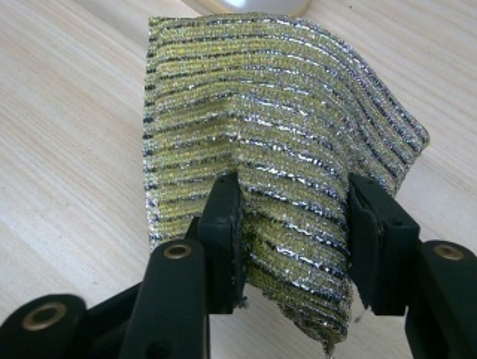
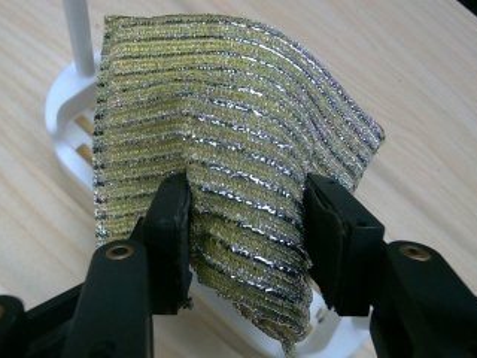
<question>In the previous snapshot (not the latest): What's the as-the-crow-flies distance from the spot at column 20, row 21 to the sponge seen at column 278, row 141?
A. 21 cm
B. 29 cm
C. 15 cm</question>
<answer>A.</answer>
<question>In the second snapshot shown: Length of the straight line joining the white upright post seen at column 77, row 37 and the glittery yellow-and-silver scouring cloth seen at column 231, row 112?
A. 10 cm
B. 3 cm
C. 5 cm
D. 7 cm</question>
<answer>D.</answer>
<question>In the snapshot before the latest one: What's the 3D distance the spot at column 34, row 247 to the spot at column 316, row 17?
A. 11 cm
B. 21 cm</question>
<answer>B.</answer>
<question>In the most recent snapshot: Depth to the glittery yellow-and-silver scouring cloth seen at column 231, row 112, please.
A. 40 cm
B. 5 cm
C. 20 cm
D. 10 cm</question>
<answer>D.</answer>
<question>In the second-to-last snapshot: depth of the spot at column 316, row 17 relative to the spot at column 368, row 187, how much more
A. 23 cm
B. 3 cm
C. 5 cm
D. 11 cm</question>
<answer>D.</answer>
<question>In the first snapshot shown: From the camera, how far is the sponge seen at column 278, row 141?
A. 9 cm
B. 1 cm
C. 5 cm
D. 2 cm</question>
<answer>A.</answer>
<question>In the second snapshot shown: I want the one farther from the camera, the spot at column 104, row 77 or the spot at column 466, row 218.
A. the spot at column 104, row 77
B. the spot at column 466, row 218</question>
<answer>B.</answer>
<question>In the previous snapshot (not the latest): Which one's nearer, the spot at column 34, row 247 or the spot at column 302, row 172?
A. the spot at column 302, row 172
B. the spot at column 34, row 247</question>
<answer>A.</answer>
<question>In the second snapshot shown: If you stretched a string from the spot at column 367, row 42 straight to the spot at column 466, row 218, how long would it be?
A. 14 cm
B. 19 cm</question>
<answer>A.</answer>
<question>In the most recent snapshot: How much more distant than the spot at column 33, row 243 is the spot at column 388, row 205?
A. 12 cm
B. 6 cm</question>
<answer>B.</answer>
